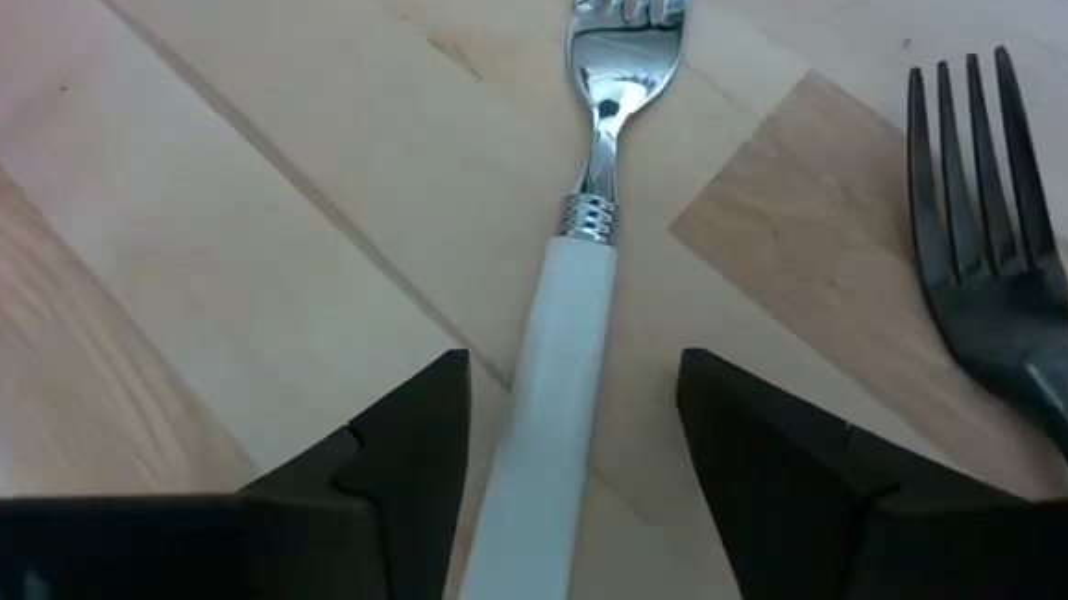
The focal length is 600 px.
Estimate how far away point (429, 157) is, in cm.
11.2
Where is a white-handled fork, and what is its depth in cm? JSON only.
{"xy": [629, 19], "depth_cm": 11.1}
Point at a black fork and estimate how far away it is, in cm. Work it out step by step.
Location: (998, 292)
Edges: (928, 305), (1064, 269)
Span in the image = sqrt((1064 - 928)**2 + (305 - 269)**2) = 141 px
True span ~ 2.1 cm
Depth = focal length * true span / span in the image = 600 * 2.1 / 141 = 8.9 cm
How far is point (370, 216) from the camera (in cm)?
11.1
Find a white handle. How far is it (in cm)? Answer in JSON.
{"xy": [525, 532], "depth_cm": 9.2}
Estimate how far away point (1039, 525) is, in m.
0.040
